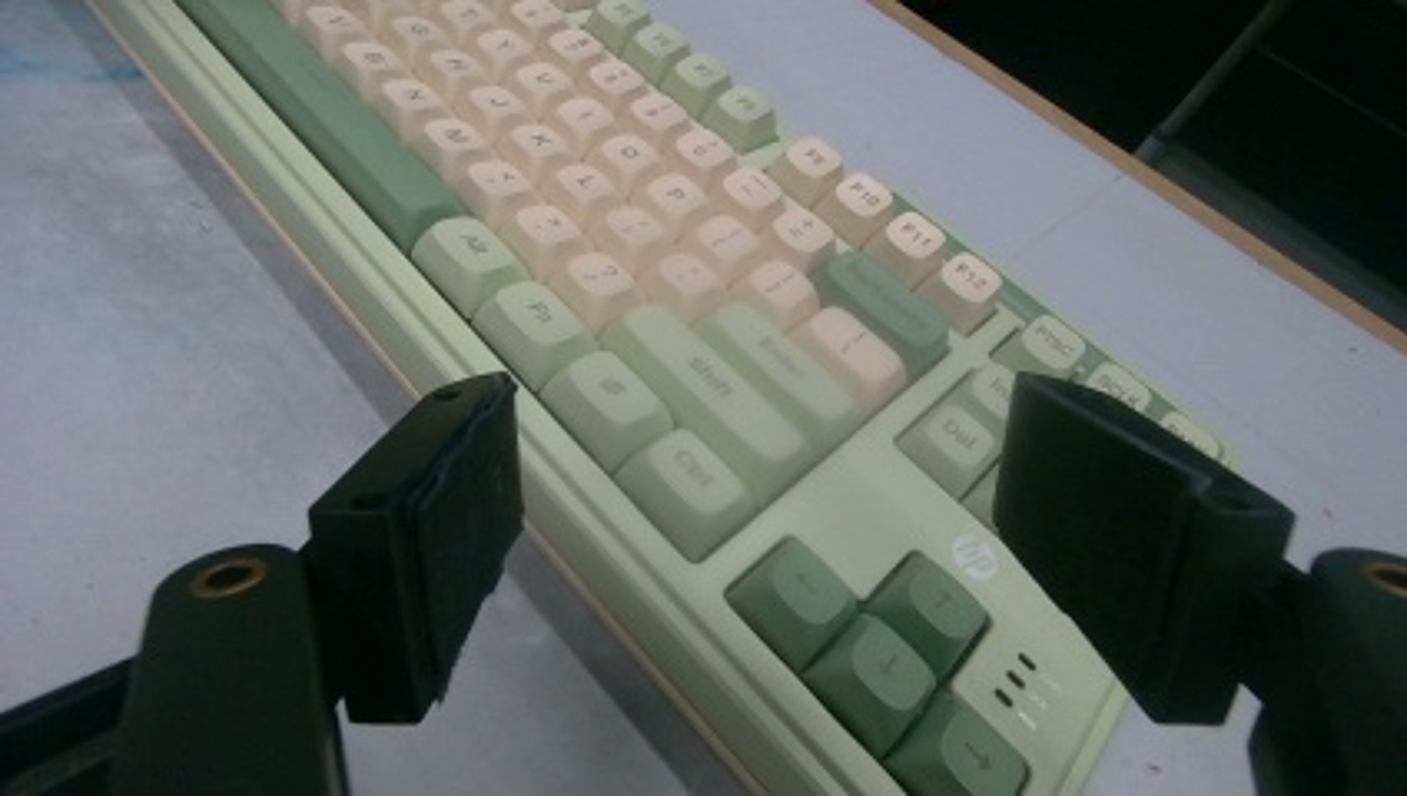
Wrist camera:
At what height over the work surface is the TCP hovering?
about 5.1 cm

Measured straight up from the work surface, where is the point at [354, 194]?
about 2.0 cm

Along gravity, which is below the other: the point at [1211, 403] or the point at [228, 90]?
the point at [1211, 403]

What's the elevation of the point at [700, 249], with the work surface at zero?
about 2.9 cm

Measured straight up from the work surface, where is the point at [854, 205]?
about 3.7 cm

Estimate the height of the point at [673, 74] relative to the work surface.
about 3.6 cm

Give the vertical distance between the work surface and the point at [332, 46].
about 2.8 cm

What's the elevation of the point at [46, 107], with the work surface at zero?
about 0.0 cm

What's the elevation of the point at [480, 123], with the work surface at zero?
about 2.7 cm

